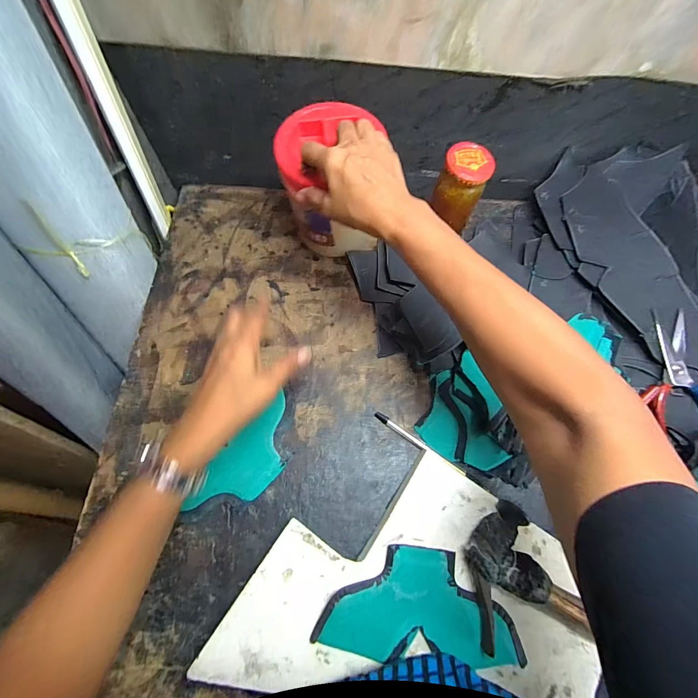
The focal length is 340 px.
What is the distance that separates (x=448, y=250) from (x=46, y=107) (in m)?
0.36

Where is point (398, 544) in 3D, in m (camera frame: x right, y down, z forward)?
(0.048, 0.190, 0.332)

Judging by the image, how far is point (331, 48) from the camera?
415mm

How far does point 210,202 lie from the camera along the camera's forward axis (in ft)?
1.72

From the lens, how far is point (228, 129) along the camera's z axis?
1.668 feet

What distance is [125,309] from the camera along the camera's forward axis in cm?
44.6

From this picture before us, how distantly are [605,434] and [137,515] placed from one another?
32.2 centimetres

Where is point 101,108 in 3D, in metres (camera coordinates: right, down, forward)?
(-0.274, -0.266, 0.378)

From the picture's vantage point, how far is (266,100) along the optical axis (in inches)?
18.51

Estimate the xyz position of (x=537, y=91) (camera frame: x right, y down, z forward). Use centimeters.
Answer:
(23.9, -32.6, 43.3)

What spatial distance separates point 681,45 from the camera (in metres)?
0.39

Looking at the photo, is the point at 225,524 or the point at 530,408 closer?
the point at 530,408

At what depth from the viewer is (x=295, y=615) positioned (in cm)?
30.7

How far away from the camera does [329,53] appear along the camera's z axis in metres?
0.42

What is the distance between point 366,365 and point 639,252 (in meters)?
0.37

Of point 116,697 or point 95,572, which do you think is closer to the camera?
point 95,572

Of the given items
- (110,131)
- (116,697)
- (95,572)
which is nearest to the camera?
(95,572)

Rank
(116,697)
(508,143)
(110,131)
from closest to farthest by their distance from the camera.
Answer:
(116,697) → (110,131) → (508,143)

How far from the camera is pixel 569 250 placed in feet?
1.51

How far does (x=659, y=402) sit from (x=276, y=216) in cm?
55.0

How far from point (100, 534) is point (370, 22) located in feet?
1.85

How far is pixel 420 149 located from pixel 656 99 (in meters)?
0.30
